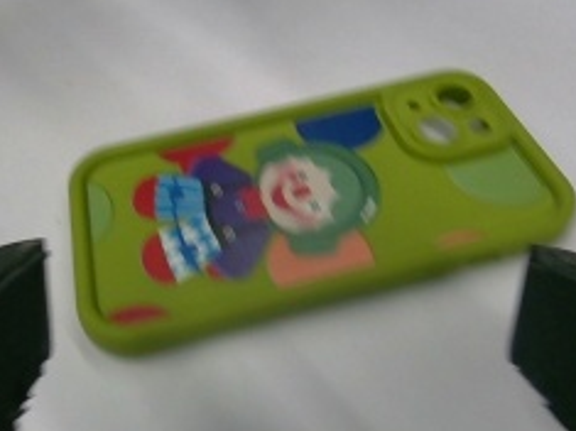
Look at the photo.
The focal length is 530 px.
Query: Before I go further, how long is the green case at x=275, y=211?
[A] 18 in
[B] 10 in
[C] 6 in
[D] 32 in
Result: [C] 6 in
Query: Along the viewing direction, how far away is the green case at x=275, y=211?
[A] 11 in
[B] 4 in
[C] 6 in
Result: [C] 6 in
